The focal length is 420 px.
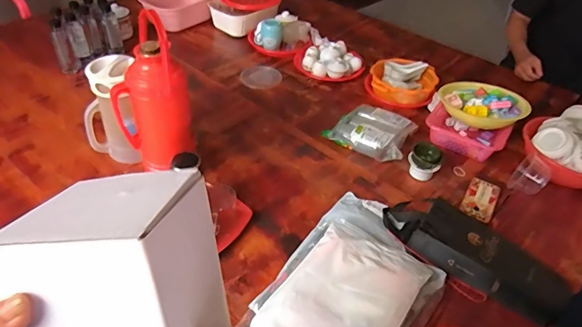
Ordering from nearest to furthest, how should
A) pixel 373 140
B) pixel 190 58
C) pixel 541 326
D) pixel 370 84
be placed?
pixel 541 326 < pixel 373 140 < pixel 370 84 < pixel 190 58

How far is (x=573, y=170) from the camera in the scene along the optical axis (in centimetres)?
105.8

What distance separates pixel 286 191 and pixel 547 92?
107.8 centimetres

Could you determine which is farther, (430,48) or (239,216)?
(430,48)

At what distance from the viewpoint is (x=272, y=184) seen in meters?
1.076

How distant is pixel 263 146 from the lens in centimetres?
117.5

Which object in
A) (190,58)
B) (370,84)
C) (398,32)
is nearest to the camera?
(370,84)

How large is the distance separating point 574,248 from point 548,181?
0.192m

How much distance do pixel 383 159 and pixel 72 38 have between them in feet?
3.703

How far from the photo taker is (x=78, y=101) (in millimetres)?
1402

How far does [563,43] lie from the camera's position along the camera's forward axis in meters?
1.968

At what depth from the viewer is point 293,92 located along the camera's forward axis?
1.430 m

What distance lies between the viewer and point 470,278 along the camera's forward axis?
866 millimetres

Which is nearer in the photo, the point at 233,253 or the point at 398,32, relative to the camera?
the point at 233,253

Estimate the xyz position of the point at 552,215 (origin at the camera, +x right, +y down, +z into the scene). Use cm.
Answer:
(64.4, 12.9, 102.7)

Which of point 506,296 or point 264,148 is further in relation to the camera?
point 264,148

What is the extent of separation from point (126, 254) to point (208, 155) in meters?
0.892

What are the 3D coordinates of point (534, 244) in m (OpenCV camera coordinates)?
(0.561, 0.186, 0.958)

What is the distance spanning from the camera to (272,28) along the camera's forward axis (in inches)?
61.77

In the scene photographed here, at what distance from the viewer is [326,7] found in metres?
1.973

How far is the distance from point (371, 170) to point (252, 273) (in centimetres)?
45.8

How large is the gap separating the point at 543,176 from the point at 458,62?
75.3 cm

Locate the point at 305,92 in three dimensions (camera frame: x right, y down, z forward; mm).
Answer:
(50, -244, 1441)
